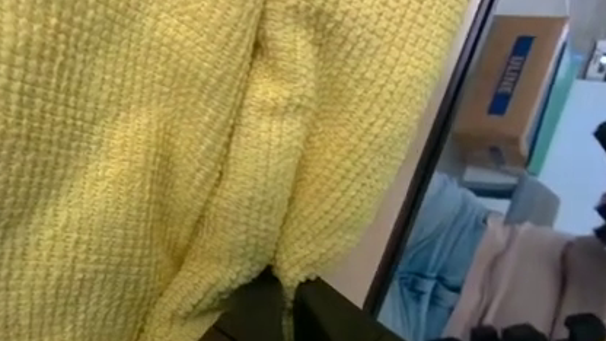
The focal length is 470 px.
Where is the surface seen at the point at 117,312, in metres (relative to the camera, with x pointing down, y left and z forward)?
(0.028, 0.036, 0.087)

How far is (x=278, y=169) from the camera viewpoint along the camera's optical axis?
0.309 ft

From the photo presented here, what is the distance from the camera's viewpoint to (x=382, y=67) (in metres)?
0.10

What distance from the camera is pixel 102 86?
0.257ft

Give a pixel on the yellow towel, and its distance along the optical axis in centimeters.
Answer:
(261, 260), 9.6 centimeters

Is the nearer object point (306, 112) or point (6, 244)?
point (6, 244)

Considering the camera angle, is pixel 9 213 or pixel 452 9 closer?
pixel 9 213

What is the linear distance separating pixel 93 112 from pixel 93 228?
2.0cm

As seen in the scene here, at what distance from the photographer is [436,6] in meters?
0.10

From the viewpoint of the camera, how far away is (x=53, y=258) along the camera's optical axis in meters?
0.07

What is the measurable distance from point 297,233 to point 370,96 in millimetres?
31

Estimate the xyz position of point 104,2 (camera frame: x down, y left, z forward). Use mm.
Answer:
(-27, 32, 75)

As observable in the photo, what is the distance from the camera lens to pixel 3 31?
0.06 m

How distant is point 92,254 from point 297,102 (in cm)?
4.8

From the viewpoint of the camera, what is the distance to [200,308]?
3.65 inches

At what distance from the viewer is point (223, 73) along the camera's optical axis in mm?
92

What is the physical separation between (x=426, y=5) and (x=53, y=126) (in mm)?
73

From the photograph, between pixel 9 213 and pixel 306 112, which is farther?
pixel 306 112
